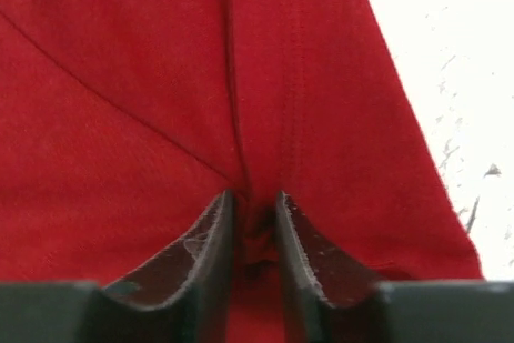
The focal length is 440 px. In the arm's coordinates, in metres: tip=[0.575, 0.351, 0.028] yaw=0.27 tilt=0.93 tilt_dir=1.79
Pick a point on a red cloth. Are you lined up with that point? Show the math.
Red cloth: at (175, 56)
Spot straight below the gripper: (252, 205)
Gap right in the picture ≈ -0.026 m
Gap up in the picture ≈ 0.051 m
Picture right, in the arm's axes = (cos(yaw), sin(yaw)) = (cos(0.27), sin(0.27)) = (0.964, 0.267)
Picture up, in the arm's axes = (-sin(yaw), cos(yaw)) = (-0.267, 0.964)
Move = gap right * picture right + gap up * picture up = -0.026 * (0.964, 0.267) + 0.051 * (-0.267, 0.964) = (-0.039, 0.042) m
Target = tip + move = (0.575, 0.351) + (-0.039, 0.042) = (0.536, 0.393) m
Length of the move = sqrt((-0.039)^2 + 0.042^2) = 0.057 m
Lined up (within 0.02 m)? 0.057 >= 0.02, so no
